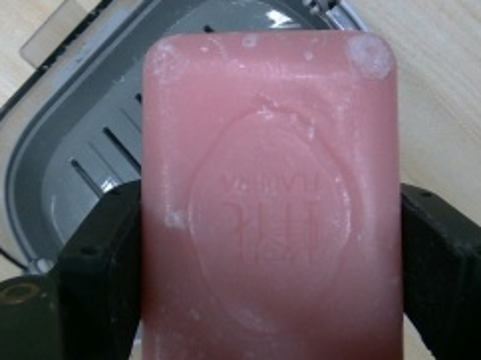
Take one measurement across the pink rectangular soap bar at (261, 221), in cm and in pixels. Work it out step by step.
Physical size ≈ 4.9 cm
Opposite edges: (144, 221), (398, 221)
Size in pixels = 398 - 144 = 254 px
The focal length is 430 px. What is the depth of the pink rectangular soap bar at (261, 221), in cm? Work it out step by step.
Distance from the camera = focal length * physical size / size in pixels = 430 * 4.9 / 254 = 8.3 cm
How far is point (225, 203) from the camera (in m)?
0.08
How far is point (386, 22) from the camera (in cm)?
17.1
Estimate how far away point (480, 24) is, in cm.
17.0
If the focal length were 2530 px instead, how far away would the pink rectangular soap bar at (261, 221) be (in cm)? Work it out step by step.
Distance from the camera = focal length * physical size / size in pixels = 2530 * 4.9 / 254 = 48.8 cm
